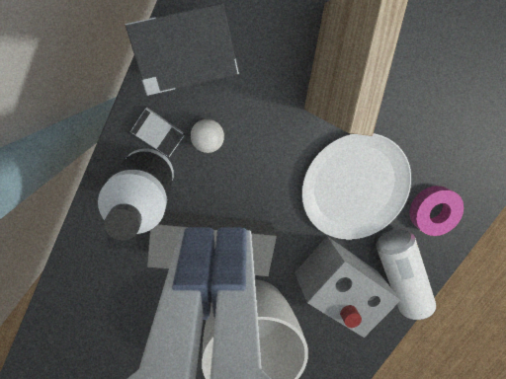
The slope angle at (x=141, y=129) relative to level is 0 deg.
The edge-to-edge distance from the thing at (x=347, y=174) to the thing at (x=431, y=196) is 1.9cm.
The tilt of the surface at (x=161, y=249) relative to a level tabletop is 0 deg.
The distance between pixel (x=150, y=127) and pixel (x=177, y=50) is 19.7cm.
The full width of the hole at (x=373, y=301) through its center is 1.8cm.
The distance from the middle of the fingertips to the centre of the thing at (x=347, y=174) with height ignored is 22.6cm.
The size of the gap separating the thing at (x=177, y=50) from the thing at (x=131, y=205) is 8.6cm.
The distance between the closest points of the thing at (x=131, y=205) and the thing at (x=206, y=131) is 4.0cm.
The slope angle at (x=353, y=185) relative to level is 0 deg.
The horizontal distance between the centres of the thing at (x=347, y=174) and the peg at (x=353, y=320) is 15.5cm.
